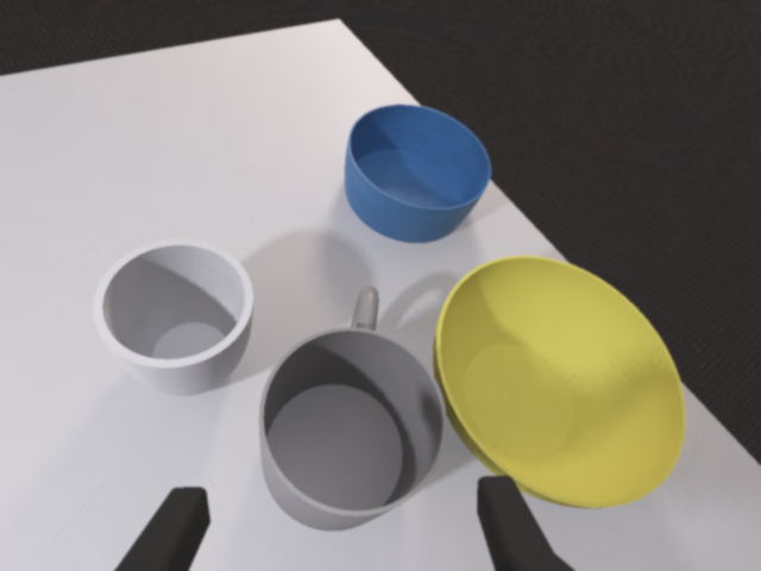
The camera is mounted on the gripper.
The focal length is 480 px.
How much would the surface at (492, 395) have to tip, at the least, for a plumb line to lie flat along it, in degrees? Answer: 90 deg.
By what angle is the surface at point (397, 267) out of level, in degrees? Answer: 0 deg.
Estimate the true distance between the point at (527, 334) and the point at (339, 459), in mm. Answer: 148mm.
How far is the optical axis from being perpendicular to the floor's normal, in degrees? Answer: 55 deg.
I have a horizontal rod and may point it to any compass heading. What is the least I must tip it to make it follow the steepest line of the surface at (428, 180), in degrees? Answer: 0 deg.
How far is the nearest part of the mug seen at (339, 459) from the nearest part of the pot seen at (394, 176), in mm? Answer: 72mm.
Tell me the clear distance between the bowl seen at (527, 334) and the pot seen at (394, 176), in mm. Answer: 53mm.
